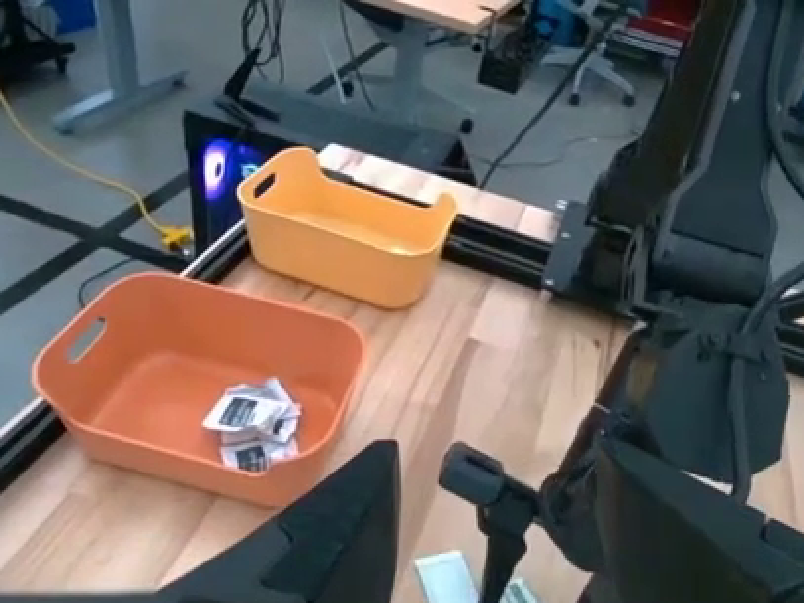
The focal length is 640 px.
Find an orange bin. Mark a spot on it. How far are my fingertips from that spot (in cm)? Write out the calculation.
Where the fingertips would meet: at (503, 473), depth ≈ 11.0 cm
Orange bin: at (172, 339), depth ≈ 52.9 cm
Forward = object depth - fingertip depth = 52.9 - 11.0 = 41.9 cm
Right of the fingertips ≈ -23.5 cm
Down from the fingertips ≈ -3.8 cm
Straight-line distance = √(forward² + right² + down²) = √(41.9² + (-23.5)² + (-3.8)²) = 48.2 cm
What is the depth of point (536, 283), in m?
0.715
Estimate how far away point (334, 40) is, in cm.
325.6
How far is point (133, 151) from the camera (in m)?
2.372
